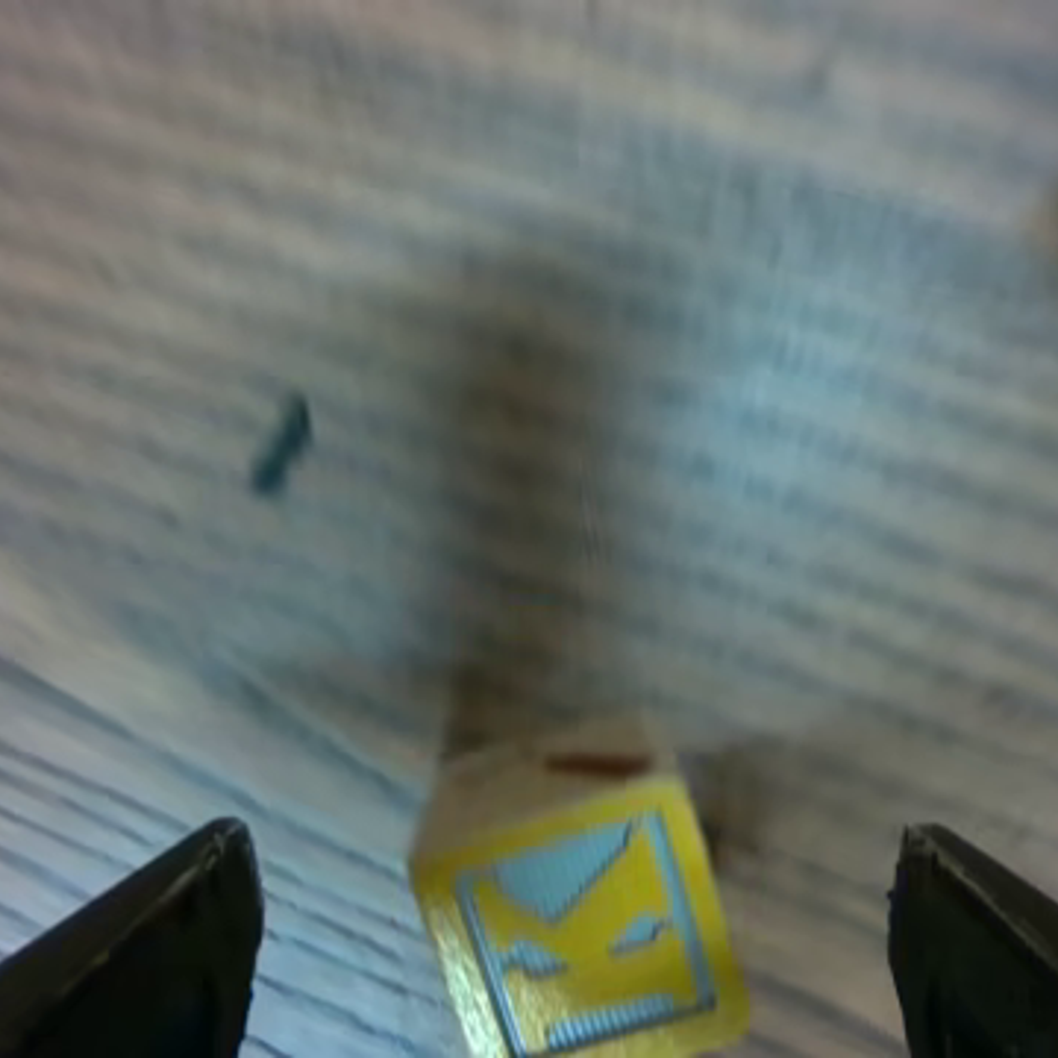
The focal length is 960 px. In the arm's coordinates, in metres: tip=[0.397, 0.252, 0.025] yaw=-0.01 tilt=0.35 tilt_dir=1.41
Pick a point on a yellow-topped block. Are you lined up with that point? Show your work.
Yellow-topped block: pixel (562, 880)
Going straight down, the gripper lands at: (567, 866)
Error right in the picture ≈ 0.000 m
Error up in the picture ≈ -0.001 m
Picture right, in the arm's axes = (cos(yaw), sin(yaw)) = (cos(-0.01), sin(-0.01)) = (1.000, -0.010)
Picture up, in the arm's axes = (-sin(yaw), cos(yaw)) = (0.010, 1.000)
Move = error right × picture right + error up × picture up = 0.000 × (1.000, -0.010) + (-0.001) × (0.010, 1.000) = (0.000, -0.001) m
New position = tip + move = (0.397, 0.252) + (0.000, -0.001) = (0.397, 0.251) m
Length of the move = √(0.000² + (-0.001)²) = 0.001 m
Lined up (within 0.02 m)? 0.001 < 0.02, so yes
